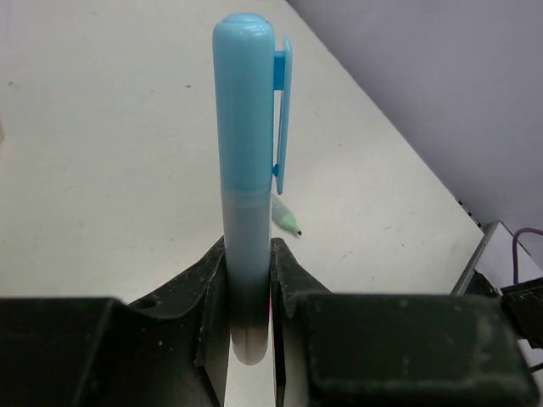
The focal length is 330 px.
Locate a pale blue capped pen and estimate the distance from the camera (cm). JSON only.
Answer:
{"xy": [246, 162], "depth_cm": 8.4}

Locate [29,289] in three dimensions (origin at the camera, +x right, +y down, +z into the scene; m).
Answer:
(-0.200, 0.070, 0.279)

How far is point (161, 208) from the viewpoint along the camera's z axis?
36.9 centimetres

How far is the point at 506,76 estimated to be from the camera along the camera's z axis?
0.586 meters

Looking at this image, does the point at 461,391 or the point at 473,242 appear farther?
the point at 473,242

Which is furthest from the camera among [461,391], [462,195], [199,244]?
[462,195]

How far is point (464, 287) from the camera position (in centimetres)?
53.8

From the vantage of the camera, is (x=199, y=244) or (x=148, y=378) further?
(x=199, y=244)

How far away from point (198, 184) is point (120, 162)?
90 millimetres

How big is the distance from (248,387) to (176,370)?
305 mm

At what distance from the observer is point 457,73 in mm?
631

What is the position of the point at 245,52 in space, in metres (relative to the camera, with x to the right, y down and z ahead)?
(-0.004, -0.033, 0.071)

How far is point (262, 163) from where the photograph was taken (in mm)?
86

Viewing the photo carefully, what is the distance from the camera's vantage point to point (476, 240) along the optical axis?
2.065 ft

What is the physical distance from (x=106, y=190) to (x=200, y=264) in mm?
287

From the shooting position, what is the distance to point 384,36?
68.7 cm

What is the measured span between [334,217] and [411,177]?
0.783ft

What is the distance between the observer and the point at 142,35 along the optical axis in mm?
483
